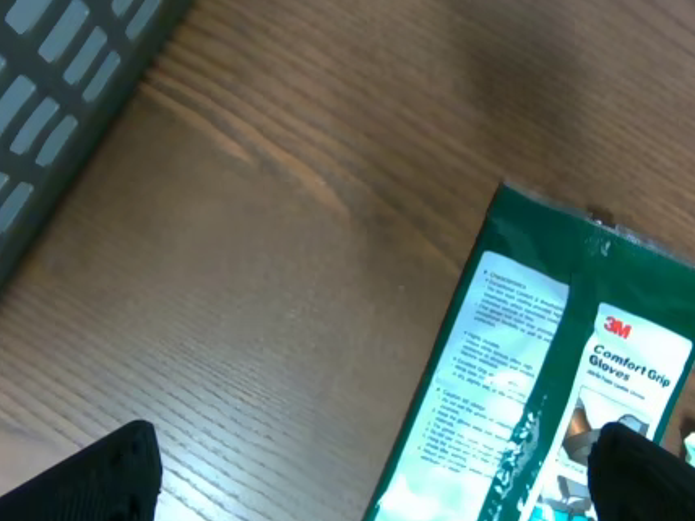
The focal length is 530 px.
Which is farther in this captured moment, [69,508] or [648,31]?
[648,31]

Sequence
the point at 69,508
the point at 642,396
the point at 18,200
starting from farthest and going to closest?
the point at 642,396
the point at 18,200
the point at 69,508

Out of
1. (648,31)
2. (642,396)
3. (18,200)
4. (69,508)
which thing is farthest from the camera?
(648,31)

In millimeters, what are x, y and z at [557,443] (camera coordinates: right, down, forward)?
(110, 96, 270)

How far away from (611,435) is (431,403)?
0.197 m

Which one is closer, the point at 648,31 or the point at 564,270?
the point at 564,270

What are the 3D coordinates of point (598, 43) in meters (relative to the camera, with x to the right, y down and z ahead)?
(0.154, -0.133, 0.316)

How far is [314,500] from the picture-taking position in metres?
0.280

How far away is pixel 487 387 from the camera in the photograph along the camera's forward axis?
0.277m

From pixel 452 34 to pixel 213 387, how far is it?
24.5 centimetres

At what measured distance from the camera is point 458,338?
0.283 m

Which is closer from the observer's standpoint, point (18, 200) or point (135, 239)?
point (18, 200)

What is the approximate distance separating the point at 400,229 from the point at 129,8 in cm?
16.8

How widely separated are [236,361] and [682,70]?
1.047ft

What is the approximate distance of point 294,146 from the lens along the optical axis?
301 millimetres

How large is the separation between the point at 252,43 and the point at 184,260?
0.131m

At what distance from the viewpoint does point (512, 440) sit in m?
0.272

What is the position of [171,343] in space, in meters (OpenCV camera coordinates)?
(-0.094, 0.045, 0.287)

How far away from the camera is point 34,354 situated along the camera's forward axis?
0.931ft

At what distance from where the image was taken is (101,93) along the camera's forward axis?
0.256 meters

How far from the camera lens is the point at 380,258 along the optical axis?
0.295 m

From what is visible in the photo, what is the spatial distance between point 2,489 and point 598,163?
37.3 centimetres

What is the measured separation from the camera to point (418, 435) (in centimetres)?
27.7
